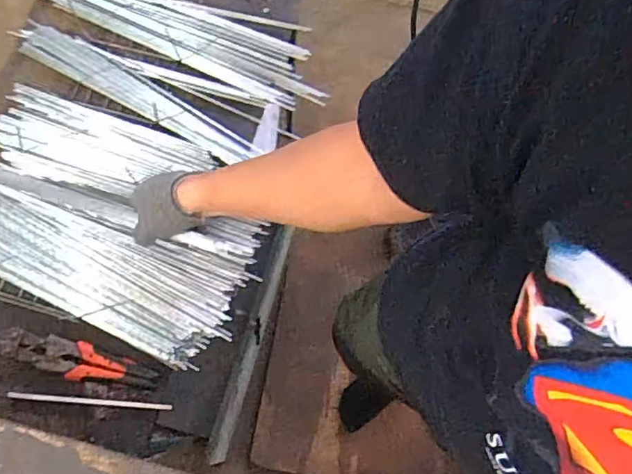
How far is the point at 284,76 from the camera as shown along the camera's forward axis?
82.5 cm

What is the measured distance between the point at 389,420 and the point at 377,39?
1134mm

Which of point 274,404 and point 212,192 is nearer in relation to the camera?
point 212,192

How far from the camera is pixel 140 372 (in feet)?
2.192

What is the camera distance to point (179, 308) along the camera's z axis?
69.5cm

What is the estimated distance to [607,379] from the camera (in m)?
0.253

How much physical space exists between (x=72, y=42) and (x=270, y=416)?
36.71 inches

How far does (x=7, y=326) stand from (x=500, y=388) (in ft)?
1.987

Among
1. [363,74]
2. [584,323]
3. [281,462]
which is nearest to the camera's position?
[584,323]

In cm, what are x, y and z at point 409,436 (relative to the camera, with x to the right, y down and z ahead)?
(23.4, 50.4, 135.2)

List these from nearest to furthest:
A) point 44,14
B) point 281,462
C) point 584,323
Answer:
1. point 584,323
2. point 44,14
3. point 281,462

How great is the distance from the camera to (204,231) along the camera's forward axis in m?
0.664

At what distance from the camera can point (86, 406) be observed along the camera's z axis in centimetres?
65.7

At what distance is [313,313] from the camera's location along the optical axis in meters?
1.397

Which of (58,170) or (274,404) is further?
(274,404)

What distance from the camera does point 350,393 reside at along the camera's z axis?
1388 millimetres

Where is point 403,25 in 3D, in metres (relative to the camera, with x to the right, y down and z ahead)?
(0.275, -0.663, 1.750)

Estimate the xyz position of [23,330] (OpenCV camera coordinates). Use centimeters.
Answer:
(-36.9, 11.8, 67.8)

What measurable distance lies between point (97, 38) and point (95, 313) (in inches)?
16.30

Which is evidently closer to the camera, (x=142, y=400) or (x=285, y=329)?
(x=142, y=400)

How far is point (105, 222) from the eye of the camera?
28.54 inches

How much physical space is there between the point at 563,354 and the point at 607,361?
2.6 centimetres

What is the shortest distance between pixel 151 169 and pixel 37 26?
285mm
